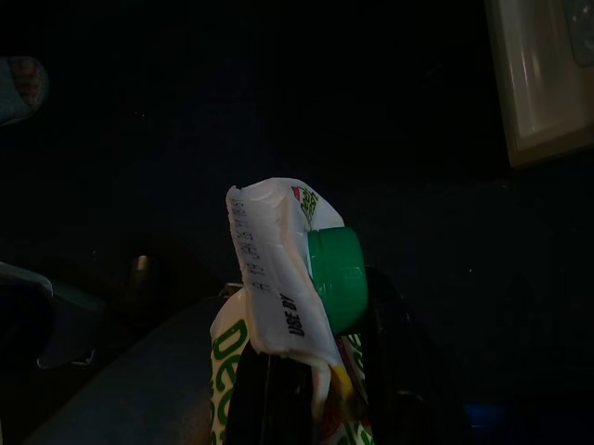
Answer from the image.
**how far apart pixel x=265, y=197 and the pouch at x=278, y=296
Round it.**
3 cm

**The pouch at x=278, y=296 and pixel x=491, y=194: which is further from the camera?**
pixel x=491, y=194

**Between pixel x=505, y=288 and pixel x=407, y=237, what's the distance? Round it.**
18 cm

